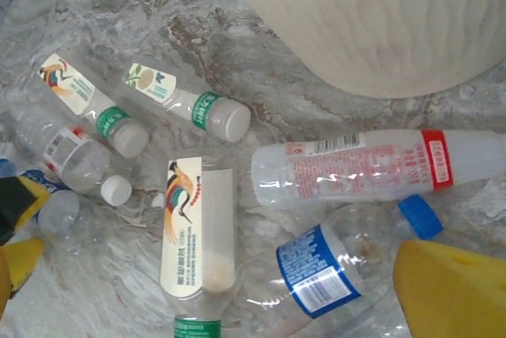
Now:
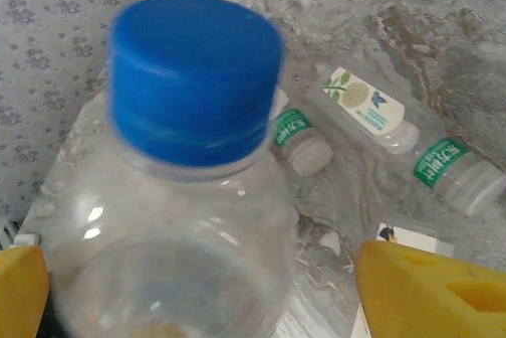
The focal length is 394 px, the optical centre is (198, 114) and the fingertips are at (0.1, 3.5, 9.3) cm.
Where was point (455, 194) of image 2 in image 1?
[217, 128]
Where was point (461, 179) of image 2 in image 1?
[215, 114]
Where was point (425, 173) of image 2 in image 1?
[197, 120]
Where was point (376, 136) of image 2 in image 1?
[163, 103]
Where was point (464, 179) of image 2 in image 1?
[217, 114]
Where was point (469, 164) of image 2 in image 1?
[219, 103]
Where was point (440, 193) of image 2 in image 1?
[210, 131]
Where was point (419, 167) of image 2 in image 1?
[193, 117]
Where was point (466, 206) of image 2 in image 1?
[224, 134]
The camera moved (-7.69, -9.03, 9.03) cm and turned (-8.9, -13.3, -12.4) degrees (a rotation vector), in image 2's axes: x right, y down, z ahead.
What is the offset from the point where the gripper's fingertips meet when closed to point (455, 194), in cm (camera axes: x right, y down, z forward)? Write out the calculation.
Match in image 1: (217, 128)
Lens distortion: small
With the camera's turn undone = (217, 128) rotated by (8.9, 13.3, 12.4) degrees = (314, 80)
Shift in x = 314 - 455 = -141 px
Pixels from centre = 314 - 198 = 116 px
Depth = (focal length · move right - pixels from centre · move ahead) / shift = (394 · (-7.69) - 116 · 9.03) / (-141) = (-3029.86 - 1047.48) / (-141) = -4077.34 / (-141) = 28.9 cm
Right of the camera ≈ 19.1 cm
Down from the camera ≈ 6.0 cm
From the fingertips = (right, down, depth) - fingertips = (19.1, 6.0, 28.9) - (0.1, 3.5, 9.3) = (19.0, 2.5, 19.6) cm
Between the fingers? no
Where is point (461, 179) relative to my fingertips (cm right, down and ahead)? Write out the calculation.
Match in image 1: (215, 114)
Lens distortion: small
With the camera's turn undone = (215, 114) rotated by (8.9, 13.3, 12.4) degrees = (316, 65)
Shift in x = 316 - 461 = -145 px
Pixels from centre = 316 - 198 = 118 px
Depth = (focal length · move right - pixels from centre · move ahead) / shift = (394 · (-7.69) - 118 · 9.03) / (-145) = (-3029.86 - 1065.54) / (-145) = -4095.4 / (-145) = 28.2 cm
Right of the camera ≈ 19.1 cm
Down from the camera ≈ 4.8 cm
From the fingertips = (right, down, depth) - fingertips = (19.1, 4.8, 28.2) - (0.1, 3.5, 9.3) = (19.0, 1.3, 18.9) cm
Between the fingers? no
